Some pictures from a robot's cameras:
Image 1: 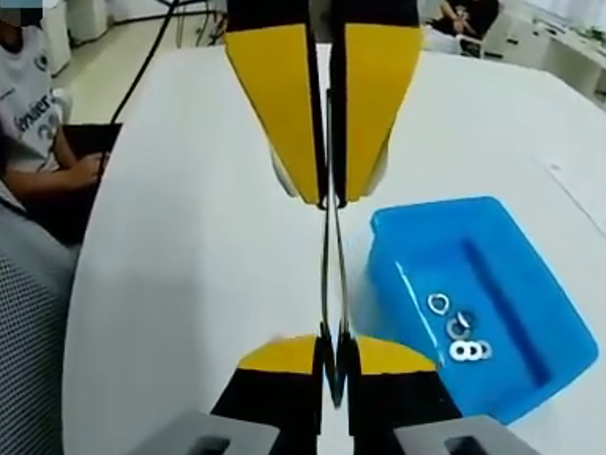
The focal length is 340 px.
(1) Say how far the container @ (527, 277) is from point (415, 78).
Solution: ~18.9 in
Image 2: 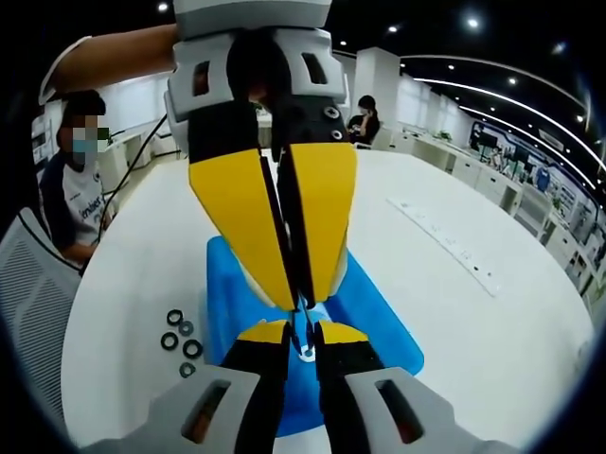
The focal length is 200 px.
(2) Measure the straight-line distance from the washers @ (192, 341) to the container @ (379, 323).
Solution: ~6.1 in
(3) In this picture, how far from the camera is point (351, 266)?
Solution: ~6.4 in
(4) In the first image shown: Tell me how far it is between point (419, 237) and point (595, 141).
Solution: ~23.1 in
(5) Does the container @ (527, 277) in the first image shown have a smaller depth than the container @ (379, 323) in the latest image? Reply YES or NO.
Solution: NO
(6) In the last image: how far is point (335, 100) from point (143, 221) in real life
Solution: ~14.3 in
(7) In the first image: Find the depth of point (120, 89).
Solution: ~81.8 in
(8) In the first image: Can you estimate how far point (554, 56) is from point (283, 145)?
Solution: ~133.3 in
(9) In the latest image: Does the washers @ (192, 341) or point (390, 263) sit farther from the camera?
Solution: point (390, 263)
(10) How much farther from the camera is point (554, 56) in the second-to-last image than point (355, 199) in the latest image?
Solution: 67.6 in
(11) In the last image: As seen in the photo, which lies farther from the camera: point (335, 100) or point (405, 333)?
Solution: point (405, 333)
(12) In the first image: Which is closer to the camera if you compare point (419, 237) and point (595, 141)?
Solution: point (419, 237)
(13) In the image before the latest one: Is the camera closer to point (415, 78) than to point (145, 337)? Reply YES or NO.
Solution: NO
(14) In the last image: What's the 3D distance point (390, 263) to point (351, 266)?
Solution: ~4.1 in
